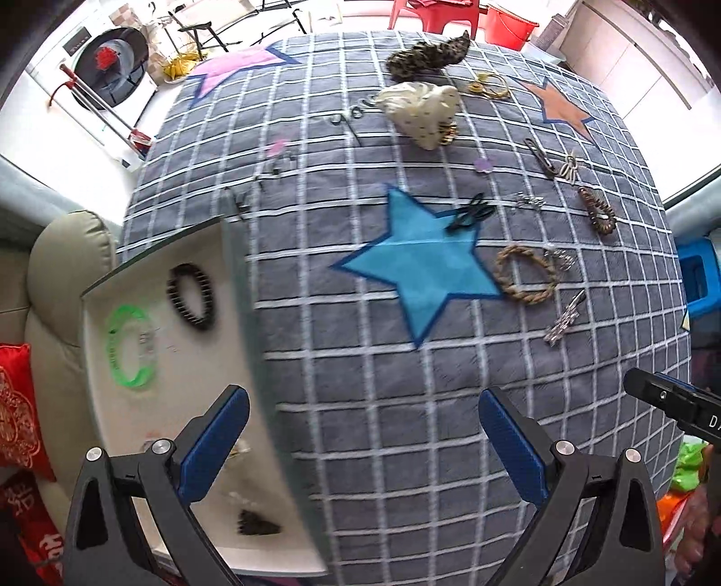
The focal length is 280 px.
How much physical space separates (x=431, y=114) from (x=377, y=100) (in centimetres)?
5.1

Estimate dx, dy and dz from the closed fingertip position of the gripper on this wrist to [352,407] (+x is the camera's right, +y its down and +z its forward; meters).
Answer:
(-0.008, 0.037, 0.063)

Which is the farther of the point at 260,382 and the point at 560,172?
the point at 560,172

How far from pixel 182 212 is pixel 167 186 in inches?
2.13

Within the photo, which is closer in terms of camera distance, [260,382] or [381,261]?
[260,382]

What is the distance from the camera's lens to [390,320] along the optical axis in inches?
7.98

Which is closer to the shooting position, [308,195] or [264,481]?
[264,481]

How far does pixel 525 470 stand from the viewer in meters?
0.066

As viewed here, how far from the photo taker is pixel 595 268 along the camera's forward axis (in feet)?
0.675

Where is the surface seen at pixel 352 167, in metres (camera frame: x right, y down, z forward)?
(-0.010, -0.123, 0.222)

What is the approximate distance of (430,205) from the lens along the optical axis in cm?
21.6

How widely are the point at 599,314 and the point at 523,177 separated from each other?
0.155 m

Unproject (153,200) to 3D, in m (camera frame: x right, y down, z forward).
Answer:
(-0.232, -0.119, 0.225)

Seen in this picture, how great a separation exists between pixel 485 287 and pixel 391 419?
0.125m

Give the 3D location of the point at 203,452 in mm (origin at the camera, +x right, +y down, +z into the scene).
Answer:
(-50, 45, 68)

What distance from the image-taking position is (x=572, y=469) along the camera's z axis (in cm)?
5.3

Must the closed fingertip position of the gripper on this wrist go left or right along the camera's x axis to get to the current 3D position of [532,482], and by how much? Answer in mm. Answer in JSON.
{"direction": "right", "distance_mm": 51}

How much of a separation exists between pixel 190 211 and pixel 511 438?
0.966 feet

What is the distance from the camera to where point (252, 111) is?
0.239m

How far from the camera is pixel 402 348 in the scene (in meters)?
0.200

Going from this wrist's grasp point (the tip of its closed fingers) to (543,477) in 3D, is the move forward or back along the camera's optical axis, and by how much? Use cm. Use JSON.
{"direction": "back", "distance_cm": 7.5}

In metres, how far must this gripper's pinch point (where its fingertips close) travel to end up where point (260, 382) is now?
0.082

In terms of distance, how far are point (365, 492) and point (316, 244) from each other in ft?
0.654

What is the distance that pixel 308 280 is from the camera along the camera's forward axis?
0.207 m

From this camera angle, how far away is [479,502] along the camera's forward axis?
179 mm
